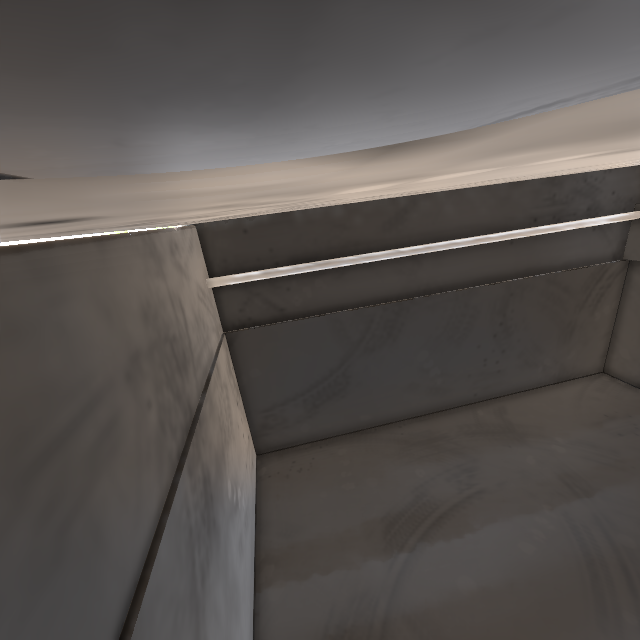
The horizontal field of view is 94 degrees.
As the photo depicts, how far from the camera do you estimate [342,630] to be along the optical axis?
22.6 centimetres

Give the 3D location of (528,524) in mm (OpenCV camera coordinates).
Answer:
(198, 194, 280)

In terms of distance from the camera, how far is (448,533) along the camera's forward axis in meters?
0.281

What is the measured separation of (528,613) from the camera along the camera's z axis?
222 millimetres

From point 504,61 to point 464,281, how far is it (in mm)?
369

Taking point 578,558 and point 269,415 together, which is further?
point 269,415

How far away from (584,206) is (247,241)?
44.6 cm

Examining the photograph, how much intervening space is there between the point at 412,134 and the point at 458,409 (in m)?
0.415

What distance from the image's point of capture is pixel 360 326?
0.371 m

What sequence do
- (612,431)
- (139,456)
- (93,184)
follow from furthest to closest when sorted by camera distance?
(612,431) → (139,456) → (93,184)

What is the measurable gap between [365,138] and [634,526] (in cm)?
40.2

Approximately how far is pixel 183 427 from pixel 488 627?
26.6 cm

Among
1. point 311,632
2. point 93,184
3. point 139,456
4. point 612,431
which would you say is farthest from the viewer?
point 612,431

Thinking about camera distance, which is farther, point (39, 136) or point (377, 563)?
point (377, 563)

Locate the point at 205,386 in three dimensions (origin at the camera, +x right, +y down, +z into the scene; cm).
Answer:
(-9.1, 5.3, 23.3)

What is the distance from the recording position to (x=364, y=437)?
16.17 inches

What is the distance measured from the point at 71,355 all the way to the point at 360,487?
32.9cm

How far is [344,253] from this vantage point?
1.165 ft

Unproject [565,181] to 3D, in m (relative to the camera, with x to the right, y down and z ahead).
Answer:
(0.316, -0.178, 0.379)

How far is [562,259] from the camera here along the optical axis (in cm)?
41.6

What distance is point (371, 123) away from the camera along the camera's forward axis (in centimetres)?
9.9

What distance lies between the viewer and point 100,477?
0.099 m

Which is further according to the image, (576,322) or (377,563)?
(576,322)
